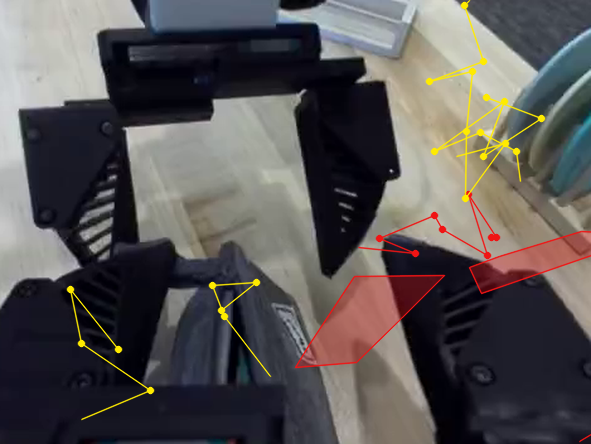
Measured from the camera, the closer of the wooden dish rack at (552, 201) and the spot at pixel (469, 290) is the spot at pixel (469, 290).
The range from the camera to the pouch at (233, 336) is 21.8 cm.
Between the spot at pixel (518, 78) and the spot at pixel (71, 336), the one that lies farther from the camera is the spot at pixel (518, 78).
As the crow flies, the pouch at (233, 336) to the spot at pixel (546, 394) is 14.1 cm.
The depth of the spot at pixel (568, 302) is 33.9 cm.
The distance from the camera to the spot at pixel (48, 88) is 39.8 cm.
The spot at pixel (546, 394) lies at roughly 10.7 cm from the camera.
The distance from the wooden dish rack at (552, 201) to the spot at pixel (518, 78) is 18.1 cm.
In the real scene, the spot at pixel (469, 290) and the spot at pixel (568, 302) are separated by 24.5 cm, point to point.
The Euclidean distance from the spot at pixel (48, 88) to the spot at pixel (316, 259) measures 28.3 cm.
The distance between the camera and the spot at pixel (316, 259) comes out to 33.2 cm.
